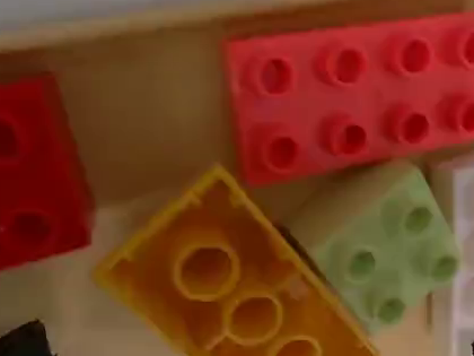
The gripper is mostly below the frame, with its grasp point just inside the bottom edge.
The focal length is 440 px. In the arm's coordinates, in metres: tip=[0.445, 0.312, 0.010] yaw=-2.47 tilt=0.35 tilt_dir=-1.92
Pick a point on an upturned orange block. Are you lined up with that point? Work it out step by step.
Upturned orange block: at (244, 298)
Where the gripper would land: (262, 338)
Offset right in the image ≈ -0.004 m
Offset up in the image ≈ 0.010 m
Image right, in the arm's axes = (cos(yaw), sin(yaw)) = (cos(-2.47), sin(-2.47)) = (-0.783, -0.622)
Image up, in the arm's axes = (-sin(yaw), cos(yaw)) = (0.622, -0.783)
Move = offset right · image right + offset up · image up = -0.004 · (-0.783, -0.622) + 0.010 · (0.622, -0.783) = (0.009, -0.005) m
Target = tip + move = (0.445, 0.312) + (0.009, -0.005) = (0.454, 0.307) m
Length of the move = √(0.009² + (-0.005)²) = 0.010 m
Lined up (within 0.02 m)? 0.010 < 0.02, so yes
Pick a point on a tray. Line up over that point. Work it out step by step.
Tray: at (154, 78)
Where the gripper would land: (262, 338)
Offset right in the image ≈ -0.018 m
Offset up in the image ≈ 0.055 m
Image right, in the arm's axes = (cos(yaw), sin(yaw)) = (cos(-2.47), sin(-2.47)) = (-0.783, -0.622)
Image up, in the arm's axes = (-sin(yaw), cos(yaw)) = (0.622, -0.783)
Move = offset right · image right + offset up · image up = -0.018 · (-0.783, -0.622) + 0.055 · (0.622, -0.783) = (0.048, -0.032) m
Target = tip + move = (0.445, 0.312) + (0.048, -0.032) = (0.493, 0.280) m
Length of the move = √(0.048² + (-0.032)²) = 0.058 m
Lined up already (within 0.02 m)? 0.058 ≥ 0.02, so no
